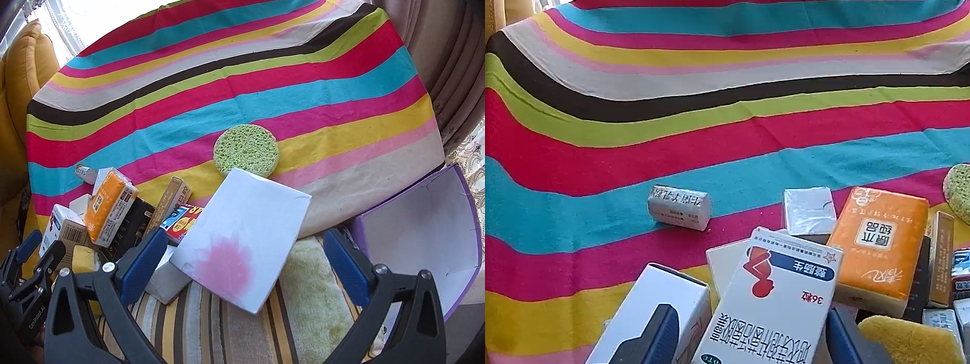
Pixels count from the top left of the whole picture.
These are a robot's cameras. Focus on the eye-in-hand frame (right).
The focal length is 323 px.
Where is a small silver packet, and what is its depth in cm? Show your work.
Position in the image: (680, 208)
Edges: (647, 200), (711, 213)
Size in the image = √((711 − 647)² + (213 − 200)²) = 65 px
Actual size ≈ 4.9 cm
Distance from the camera = focal length × actual size ÷ size in the image = 323 × 4.9 ÷ 65 = 24.3 cm
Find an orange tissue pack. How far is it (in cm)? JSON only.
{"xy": [878, 247], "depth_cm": 15.6}
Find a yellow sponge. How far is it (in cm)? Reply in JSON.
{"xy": [907, 347], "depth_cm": 10.7}
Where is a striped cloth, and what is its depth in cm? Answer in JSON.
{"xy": [757, 117], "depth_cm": 34.1}
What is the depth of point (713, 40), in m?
0.466
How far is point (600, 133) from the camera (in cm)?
31.9
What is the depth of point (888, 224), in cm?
16.4
